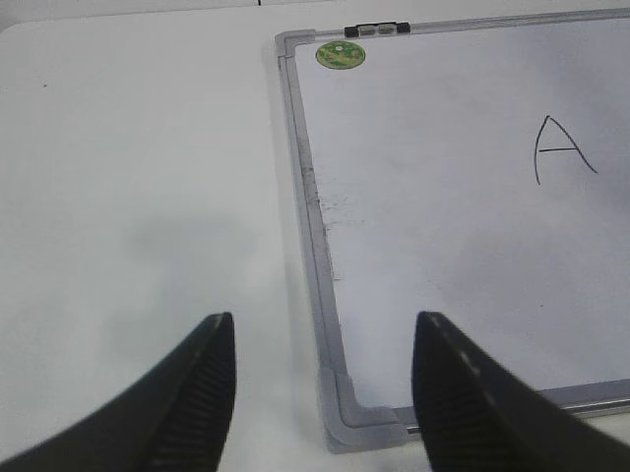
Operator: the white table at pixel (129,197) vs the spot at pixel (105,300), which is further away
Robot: The white table at pixel (129,197) is more distant.
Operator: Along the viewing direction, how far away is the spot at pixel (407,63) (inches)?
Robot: 20in from the camera.
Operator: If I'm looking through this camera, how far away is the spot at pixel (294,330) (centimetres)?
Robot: Roughly 33cm.
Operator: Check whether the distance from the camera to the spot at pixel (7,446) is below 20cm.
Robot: no
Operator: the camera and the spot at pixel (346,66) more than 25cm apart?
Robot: yes
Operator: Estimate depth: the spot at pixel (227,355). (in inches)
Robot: Around 4in.
